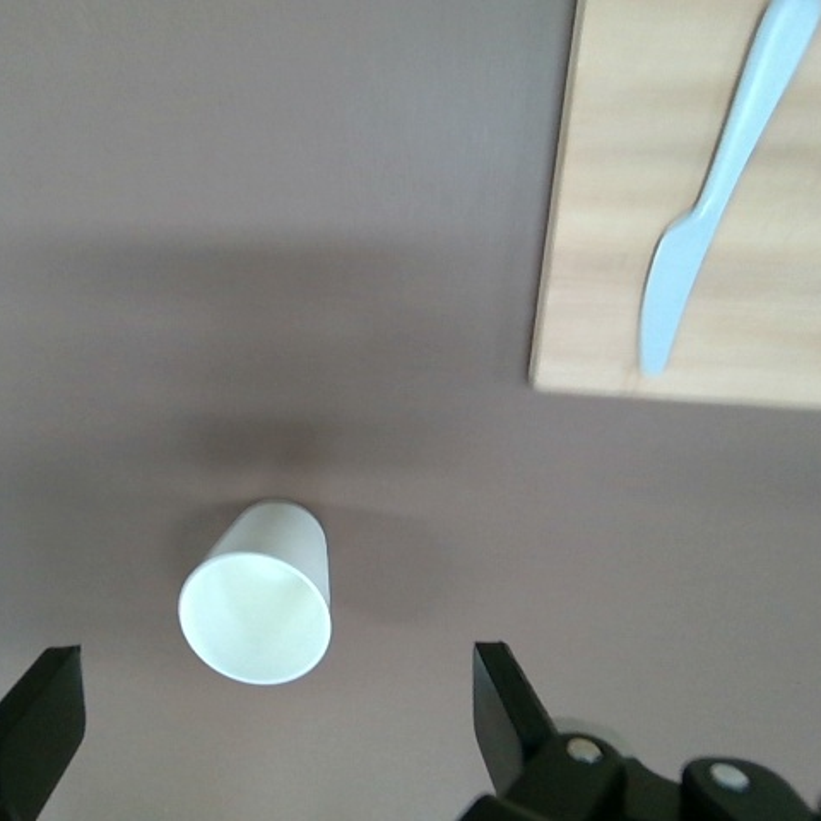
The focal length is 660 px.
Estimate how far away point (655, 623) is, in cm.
39.6
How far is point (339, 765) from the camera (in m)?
0.46
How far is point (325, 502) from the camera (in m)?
0.39
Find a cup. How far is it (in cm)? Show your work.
Location: (286, 625)
Edge pixels: (254, 505), (254, 683)
Size in the image = 683 − 505 = 178 px
Actual size ≈ 9.7 cm
Depth = focal length × actual size ÷ size in the image = 660 × 9.7 ÷ 178 = 36.0 cm
